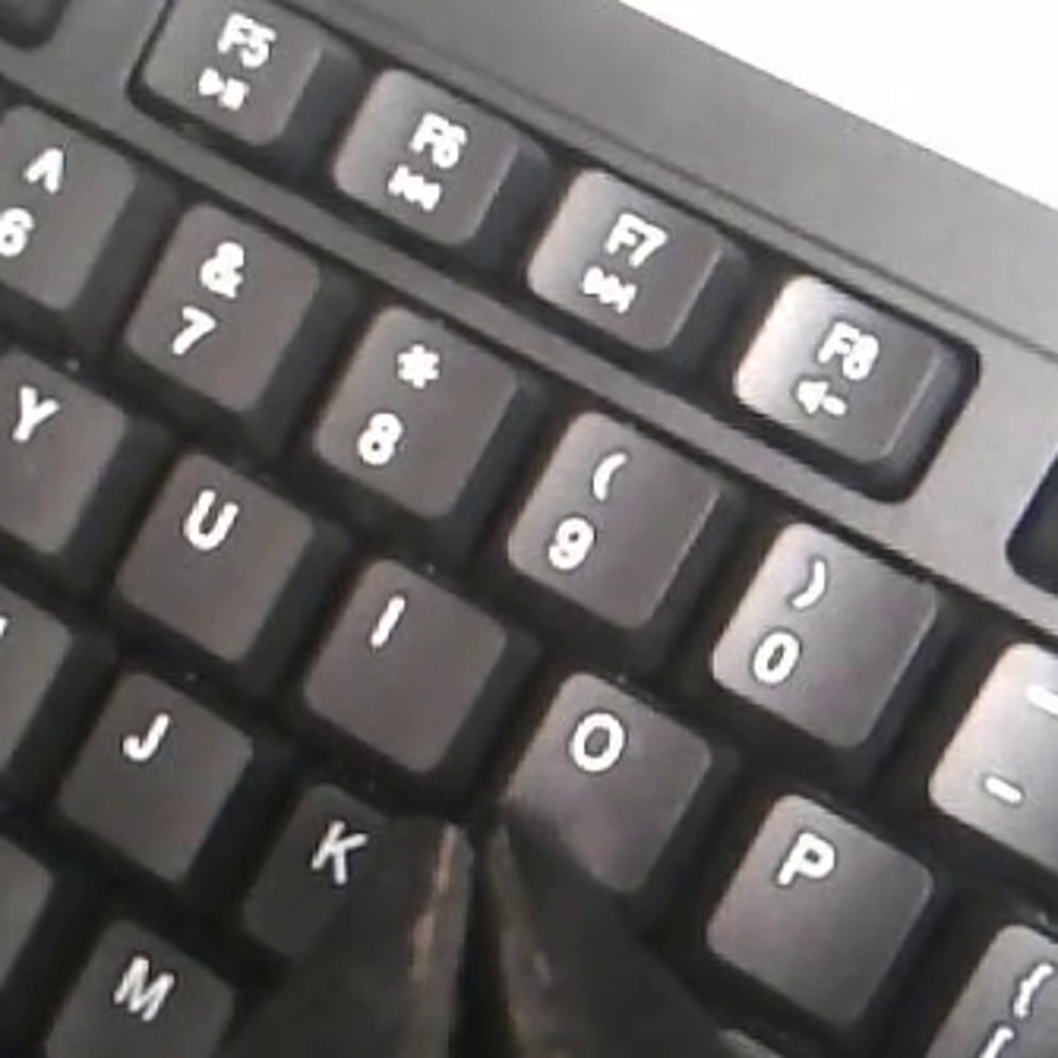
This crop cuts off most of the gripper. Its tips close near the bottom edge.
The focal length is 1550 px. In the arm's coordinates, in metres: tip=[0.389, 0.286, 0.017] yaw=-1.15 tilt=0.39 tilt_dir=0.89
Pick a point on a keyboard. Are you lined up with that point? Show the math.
Keyboard: pixel (124, 396)
Where the gripper would land: (493, 983)
Gap right in the picture ≈ -0.035 m
Gap up in the picture ≈ 0.049 m
Picture right, in the arm's axes = (cos(yaw), sin(yaw)) = (cos(-1.15), sin(-1.15)) = (0.408, -0.913)
Picture up, in the arm's axes = (-sin(yaw), cos(yaw)) = (0.913, 0.408)
Move = gap right · picture right + gap up · picture up = -0.035 · (0.408, -0.913) + 0.049 · (0.913, 0.408) = (0.030, 0.052) m
Goal = tip + move = (0.389, 0.286) + (0.030, 0.052) = (0.419, 0.338) m
Distance to move = √(0.030² + 0.052²) = 0.060 m
Lined up (within 0.02 m)? 0.060 ≥ 0.02, so no
